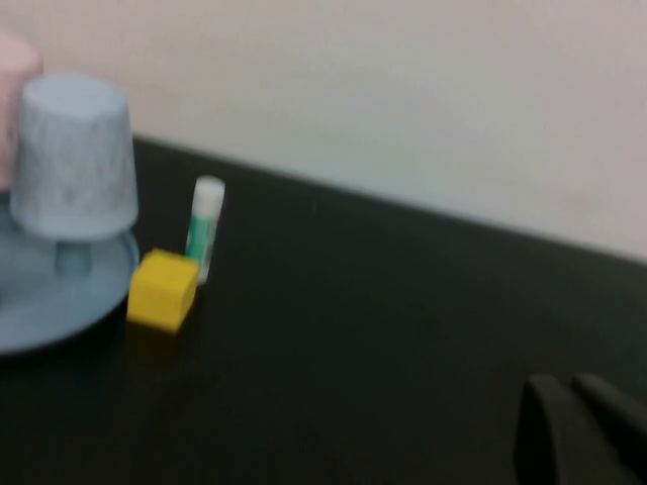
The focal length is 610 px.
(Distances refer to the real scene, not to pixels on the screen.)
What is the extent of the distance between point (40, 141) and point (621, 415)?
316mm

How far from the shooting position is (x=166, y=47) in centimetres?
55.7

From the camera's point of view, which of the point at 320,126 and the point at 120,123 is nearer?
the point at 120,123

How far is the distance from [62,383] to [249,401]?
102 mm

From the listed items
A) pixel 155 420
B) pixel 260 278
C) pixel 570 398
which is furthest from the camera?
pixel 260 278

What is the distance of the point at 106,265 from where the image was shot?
0.414 m

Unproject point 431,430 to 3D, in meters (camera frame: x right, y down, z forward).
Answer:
(0.071, 0.111, 0.375)

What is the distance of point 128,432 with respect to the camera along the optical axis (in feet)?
1.049

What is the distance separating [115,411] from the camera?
328 millimetres

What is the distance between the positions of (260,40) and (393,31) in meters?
0.118

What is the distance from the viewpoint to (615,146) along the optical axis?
1.898ft

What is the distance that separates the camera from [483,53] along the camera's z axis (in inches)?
21.28

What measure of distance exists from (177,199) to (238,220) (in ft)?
0.177

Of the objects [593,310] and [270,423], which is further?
[593,310]

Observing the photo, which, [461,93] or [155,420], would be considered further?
[461,93]

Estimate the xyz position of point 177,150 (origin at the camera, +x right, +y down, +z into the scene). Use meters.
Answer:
(-0.131, -0.095, 0.580)

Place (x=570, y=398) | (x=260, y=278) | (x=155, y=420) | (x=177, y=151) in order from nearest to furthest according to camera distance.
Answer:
(x=570, y=398)
(x=155, y=420)
(x=260, y=278)
(x=177, y=151)

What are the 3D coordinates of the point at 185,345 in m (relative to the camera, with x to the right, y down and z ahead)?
(-0.080, 0.059, 0.379)

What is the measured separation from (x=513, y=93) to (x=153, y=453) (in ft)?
1.426

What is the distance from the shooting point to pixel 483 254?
0.569 metres

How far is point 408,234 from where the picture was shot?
1.849 ft

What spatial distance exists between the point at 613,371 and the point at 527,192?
0.205 metres

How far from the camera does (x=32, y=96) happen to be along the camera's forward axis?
1.056ft
